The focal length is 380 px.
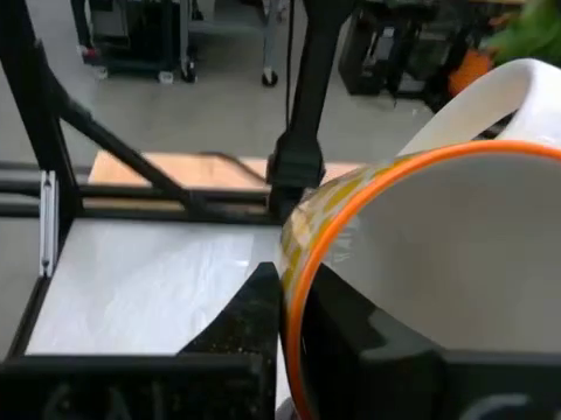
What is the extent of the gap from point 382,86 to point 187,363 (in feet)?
9.87

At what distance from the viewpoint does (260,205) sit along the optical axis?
2.177ft

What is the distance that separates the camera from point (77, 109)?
47.5 cm

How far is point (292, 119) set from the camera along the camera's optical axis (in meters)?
0.53

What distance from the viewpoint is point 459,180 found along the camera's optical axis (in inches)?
4.40

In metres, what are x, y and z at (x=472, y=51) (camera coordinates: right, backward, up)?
(1.267, -2.615, 1.053)

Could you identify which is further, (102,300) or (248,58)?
(248,58)

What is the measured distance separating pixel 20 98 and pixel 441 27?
2.77 meters

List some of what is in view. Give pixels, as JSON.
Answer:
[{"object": "handle", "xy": [525, 86]}]

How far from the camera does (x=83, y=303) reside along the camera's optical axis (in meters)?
0.49

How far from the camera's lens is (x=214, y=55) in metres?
2.88

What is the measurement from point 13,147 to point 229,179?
5.916 feet

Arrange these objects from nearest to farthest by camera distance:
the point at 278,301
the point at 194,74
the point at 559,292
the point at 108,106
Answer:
the point at 278,301
the point at 559,292
the point at 108,106
the point at 194,74

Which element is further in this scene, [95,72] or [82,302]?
[95,72]

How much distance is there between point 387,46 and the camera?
2.54m

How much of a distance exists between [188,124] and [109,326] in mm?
1912

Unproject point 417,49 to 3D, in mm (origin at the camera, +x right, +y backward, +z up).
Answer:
(929, -2663, 1100)

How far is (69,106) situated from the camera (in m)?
0.46
